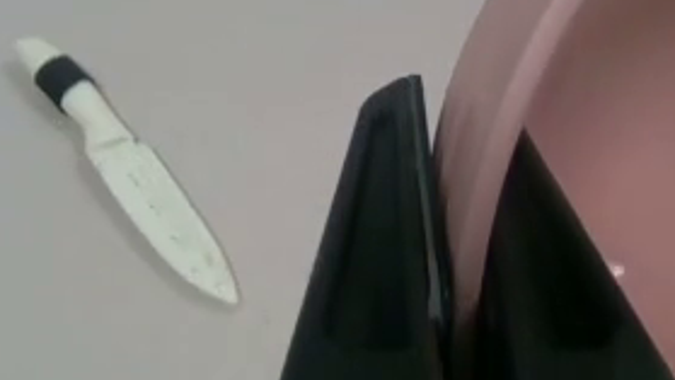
the spot at pixel 291,197 depth from viewpoint	0.37 meters
the spot at pixel 644,37 depth from viewpoint	0.13 meters
the spot at pixel 260,100 depth from viewpoint	0.41 meters
the spot at pixel 151,269 depth from viewpoint	0.35 meters
the spot at pixel 117,187 depth from viewpoint	0.37 meters
the spot at pixel 487,223 depth from viewpoint	0.09 meters
the spot at pixel 250,349 observed depth	0.32 meters
